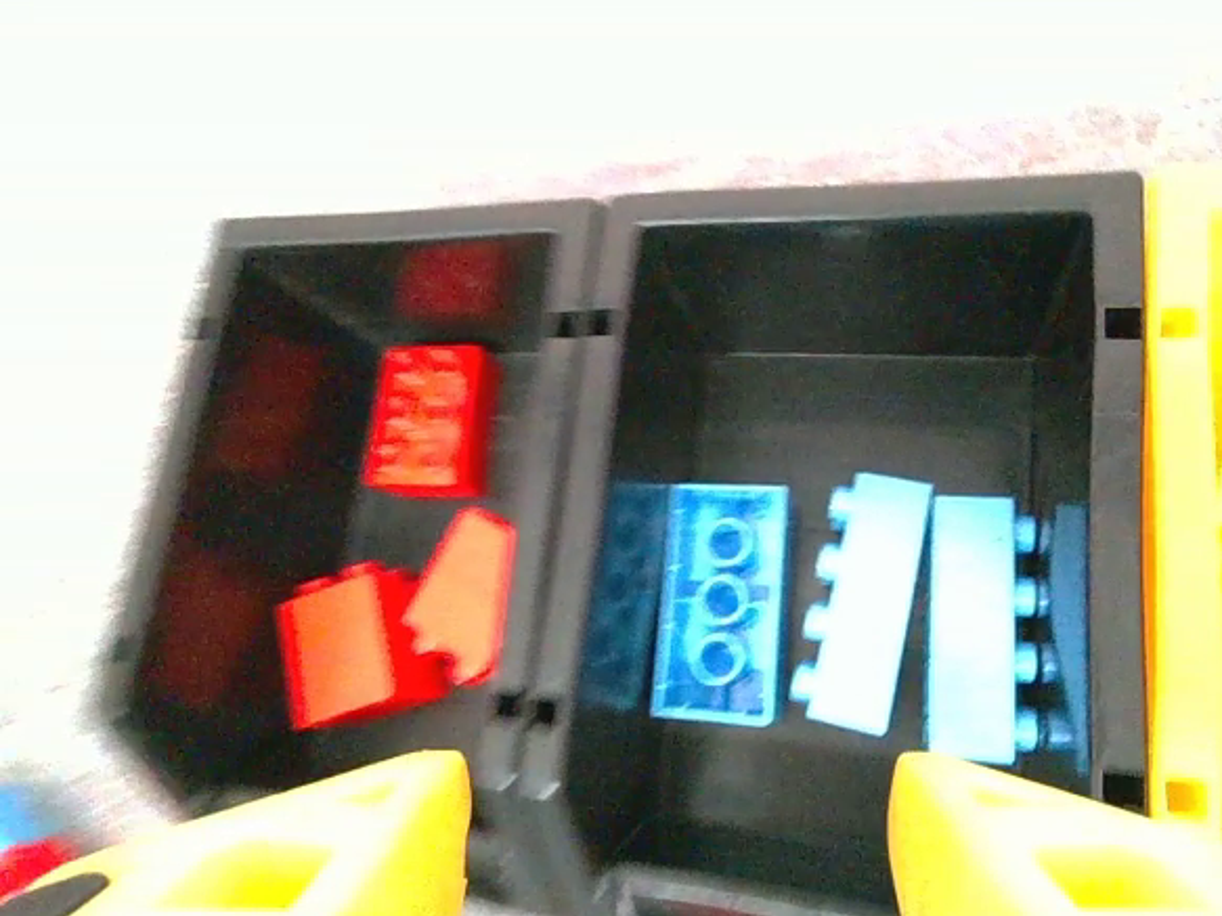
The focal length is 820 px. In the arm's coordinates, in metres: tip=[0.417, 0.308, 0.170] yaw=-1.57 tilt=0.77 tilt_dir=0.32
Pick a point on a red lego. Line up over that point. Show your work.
Red lego: pixel (434, 388)
Where the gripper would land: (833, 744)
Offset right in the picture: about -0.121 m
Offset up in the picture: about 0.111 m
Picture right, in the arm's axes = (cos(yaw), sin(yaw)) = (cos(-1.57), sin(-1.57)) = (0.001, -1.000)
Picture up, in the arm's axes = (-sin(yaw), cos(yaw)) = (1.000, 0.001)
Move = offset right * picture right + offset up * picture up = -0.121 * (0.001, -1.000) + 0.111 * (1.000, 0.001) = (0.111, 0.121) m
New position = tip + move = (0.417, 0.308) + (0.111, 0.121) = (0.528, 0.429) m
Length of the move = sqrt(0.111^2 + 0.121^2) = 0.164 m
Lined up to begin with (within 0.02 m)? 0.164 >= 0.02, so no
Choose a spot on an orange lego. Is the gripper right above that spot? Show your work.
Orange lego: pixel (457, 608)
Where the gripper would land: (833, 744)
Offset right in the picture: about -0.101 m
Offset up in the picture: about 0.037 m
Picture right, in the arm's axes = (cos(yaw), sin(yaw)) = (cos(-1.57), sin(-1.57)) = (0.001, -1.000)
Picture up, in the arm's axes = (-sin(yaw), cos(yaw)) = (1.000, 0.001)
Move = offset right * picture right + offset up * picture up = -0.101 * (0.001, -1.000) + 0.037 * (1.000, 0.001) = (0.037, 0.101) m
New position = tip + move = (0.417, 0.308) + (0.037, 0.101) = (0.454, 0.409) m
Length of the move = sqrt(0.037^2 + 0.101^2) = 0.108 m
Lined up (within 0.02 m)? 0.108 >= 0.02, so no
